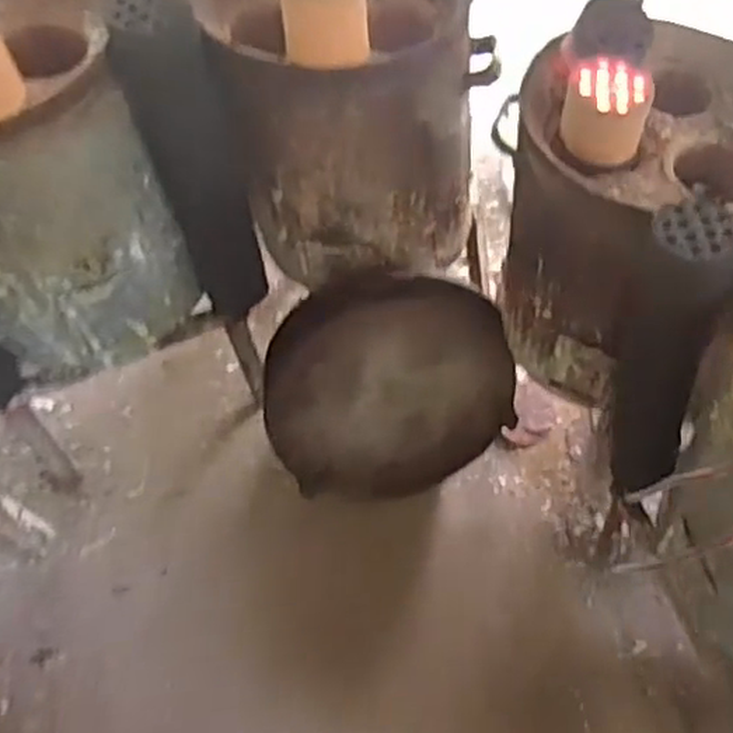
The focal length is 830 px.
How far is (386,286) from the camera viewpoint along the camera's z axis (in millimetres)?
1397

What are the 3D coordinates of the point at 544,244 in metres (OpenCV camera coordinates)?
(0.243, -0.165, 1.086)

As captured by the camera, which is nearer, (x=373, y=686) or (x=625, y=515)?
(x=625, y=515)

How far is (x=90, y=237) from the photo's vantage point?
125.7 cm

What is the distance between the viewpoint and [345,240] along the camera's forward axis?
52.32 inches

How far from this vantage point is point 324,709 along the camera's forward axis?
1.490 m

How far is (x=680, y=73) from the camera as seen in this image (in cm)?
109.4

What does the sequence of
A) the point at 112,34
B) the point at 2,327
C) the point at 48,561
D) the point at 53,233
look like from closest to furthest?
the point at 112,34
the point at 53,233
the point at 2,327
the point at 48,561

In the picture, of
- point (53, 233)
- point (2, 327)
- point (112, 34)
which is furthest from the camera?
point (2, 327)

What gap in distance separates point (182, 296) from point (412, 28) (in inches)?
22.58

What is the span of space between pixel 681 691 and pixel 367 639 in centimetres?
54.8

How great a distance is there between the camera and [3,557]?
1653 millimetres

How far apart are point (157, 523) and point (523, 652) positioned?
69.2cm

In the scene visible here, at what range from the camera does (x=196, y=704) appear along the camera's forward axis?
5.010ft

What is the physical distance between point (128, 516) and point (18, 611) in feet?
0.732

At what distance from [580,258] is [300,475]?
73.2cm

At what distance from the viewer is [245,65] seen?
3.596 ft

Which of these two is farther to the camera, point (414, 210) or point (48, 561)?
point (48, 561)

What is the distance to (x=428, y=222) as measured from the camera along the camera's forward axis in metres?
1.353

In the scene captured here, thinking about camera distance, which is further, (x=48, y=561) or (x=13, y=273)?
(x=48, y=561)

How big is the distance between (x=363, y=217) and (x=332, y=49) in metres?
0.288

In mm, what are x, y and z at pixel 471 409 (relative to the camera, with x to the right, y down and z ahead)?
(206, 79, 1549)

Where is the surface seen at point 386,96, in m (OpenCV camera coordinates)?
(0.034, -0.364, 1.116)
